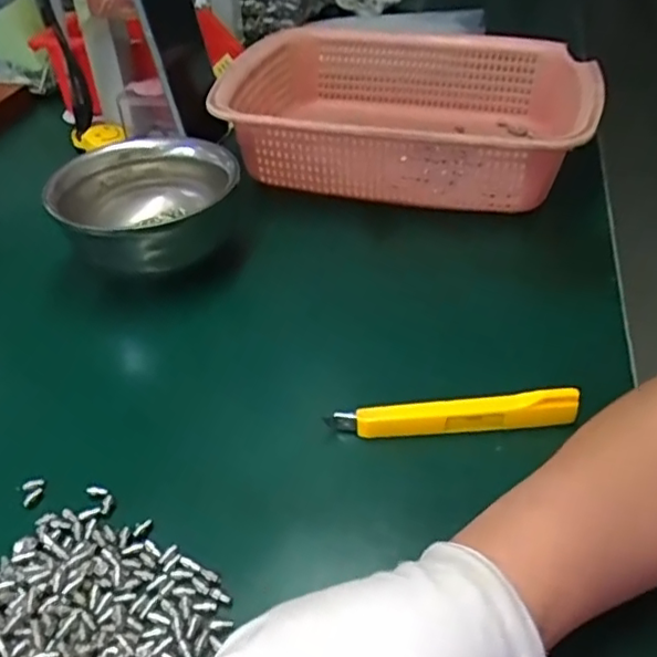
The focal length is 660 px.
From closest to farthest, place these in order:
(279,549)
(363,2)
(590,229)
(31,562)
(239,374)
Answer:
(31,562), (590,229), (239,374), (279,549), (363,2)

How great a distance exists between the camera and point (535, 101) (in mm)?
627

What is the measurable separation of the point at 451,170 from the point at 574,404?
0.696ft

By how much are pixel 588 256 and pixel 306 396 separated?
11.70 inches

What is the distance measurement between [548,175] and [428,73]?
0.196 meters

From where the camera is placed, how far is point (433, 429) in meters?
0.344

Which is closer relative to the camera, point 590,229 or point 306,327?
point 590,229

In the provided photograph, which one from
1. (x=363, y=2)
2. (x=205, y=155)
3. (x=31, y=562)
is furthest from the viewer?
(x=363, y=2)

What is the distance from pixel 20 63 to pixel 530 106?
1.758ft

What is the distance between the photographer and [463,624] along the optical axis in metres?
0.193

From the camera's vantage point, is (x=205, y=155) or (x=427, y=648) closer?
(x=427, y=648)

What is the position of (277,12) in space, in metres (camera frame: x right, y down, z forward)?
(-0.065, -0.401, 0.838)

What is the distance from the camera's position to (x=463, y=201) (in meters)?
0.501

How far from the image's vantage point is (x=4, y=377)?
73.2cm

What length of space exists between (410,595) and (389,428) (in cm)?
14.8

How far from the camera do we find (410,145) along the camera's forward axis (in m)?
0.470

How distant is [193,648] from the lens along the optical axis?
263mm

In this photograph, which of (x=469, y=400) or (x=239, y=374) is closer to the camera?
(x=469, y=400)

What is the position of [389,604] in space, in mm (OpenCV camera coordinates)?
(18, 81, 195)

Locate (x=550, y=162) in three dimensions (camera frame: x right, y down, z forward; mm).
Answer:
(155, -117, 462)

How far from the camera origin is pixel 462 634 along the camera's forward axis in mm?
190

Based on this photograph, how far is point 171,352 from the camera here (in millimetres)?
677
